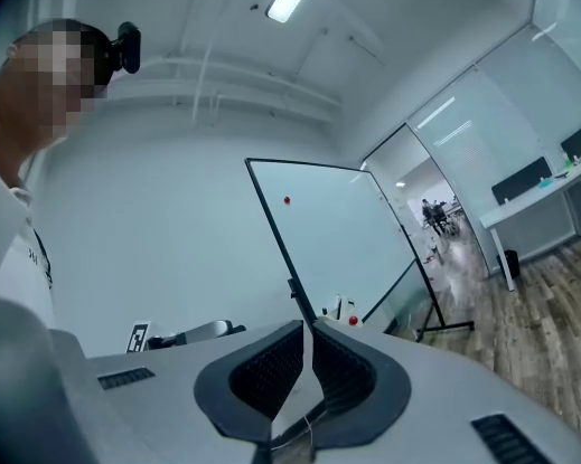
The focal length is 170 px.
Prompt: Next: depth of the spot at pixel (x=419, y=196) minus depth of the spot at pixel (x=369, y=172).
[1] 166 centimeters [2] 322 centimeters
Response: 1

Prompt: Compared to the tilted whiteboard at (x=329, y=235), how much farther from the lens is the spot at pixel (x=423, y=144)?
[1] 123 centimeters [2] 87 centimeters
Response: 2

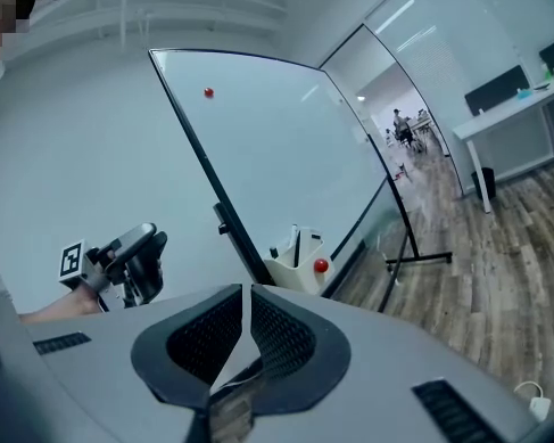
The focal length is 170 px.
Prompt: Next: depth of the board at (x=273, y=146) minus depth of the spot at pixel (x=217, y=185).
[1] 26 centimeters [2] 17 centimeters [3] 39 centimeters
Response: 2

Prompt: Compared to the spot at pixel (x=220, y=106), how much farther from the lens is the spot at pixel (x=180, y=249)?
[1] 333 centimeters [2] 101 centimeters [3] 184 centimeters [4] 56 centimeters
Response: 4

